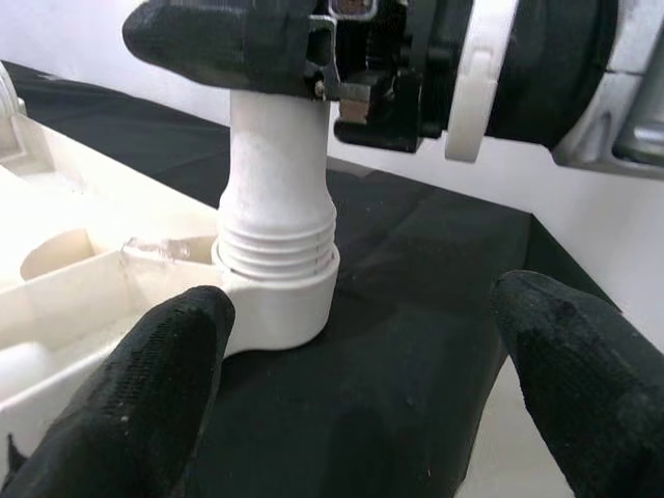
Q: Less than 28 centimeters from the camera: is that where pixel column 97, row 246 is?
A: yes
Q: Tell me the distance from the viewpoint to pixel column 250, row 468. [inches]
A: 6.1 inches
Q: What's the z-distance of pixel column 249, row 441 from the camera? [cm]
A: 16.4 centimeters
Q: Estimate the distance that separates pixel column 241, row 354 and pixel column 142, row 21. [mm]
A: 140 millimeters
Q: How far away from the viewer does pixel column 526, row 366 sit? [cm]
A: 8.2 centimeters
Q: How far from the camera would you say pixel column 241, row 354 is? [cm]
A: 20.0 centimeters
